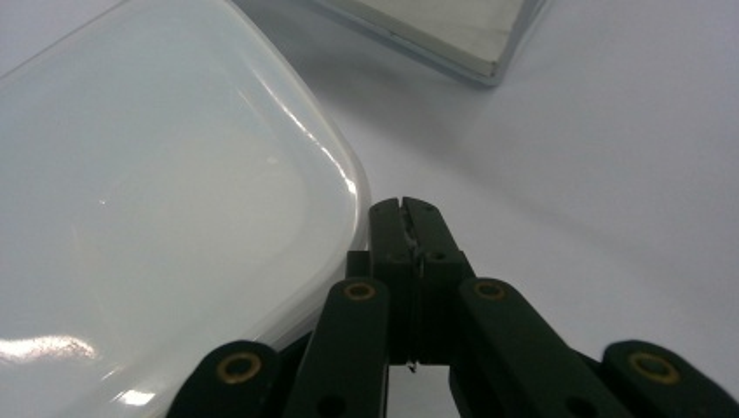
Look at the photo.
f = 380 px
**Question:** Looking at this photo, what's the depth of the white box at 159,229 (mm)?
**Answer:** About 170 millimeters.

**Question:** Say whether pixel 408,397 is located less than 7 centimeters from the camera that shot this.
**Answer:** No.

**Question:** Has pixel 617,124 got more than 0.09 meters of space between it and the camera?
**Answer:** Yes.

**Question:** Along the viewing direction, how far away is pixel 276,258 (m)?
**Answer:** About 0.164 meters.

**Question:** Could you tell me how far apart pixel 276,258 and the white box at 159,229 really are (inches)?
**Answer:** About 2.2 inches.

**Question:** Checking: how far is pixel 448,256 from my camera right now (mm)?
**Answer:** About 81 millimeters.

